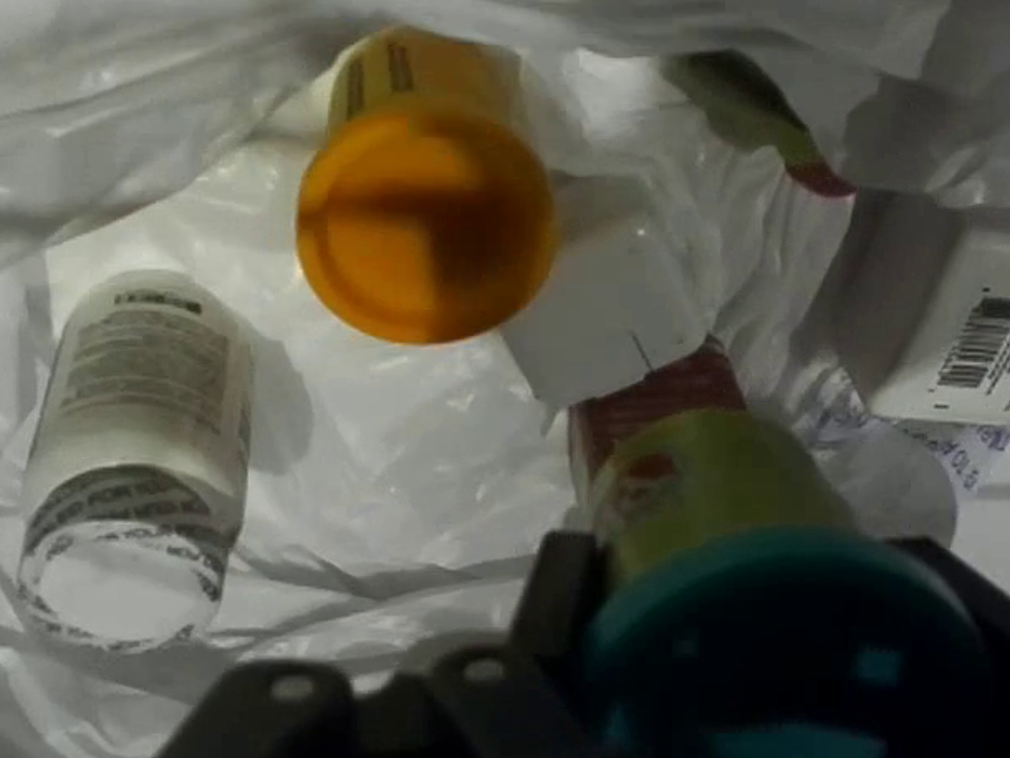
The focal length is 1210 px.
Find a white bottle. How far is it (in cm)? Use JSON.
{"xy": [141, 436], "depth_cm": 24.7}
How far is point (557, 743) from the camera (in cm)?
10.6
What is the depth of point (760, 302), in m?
0.315
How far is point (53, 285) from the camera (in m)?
0.285
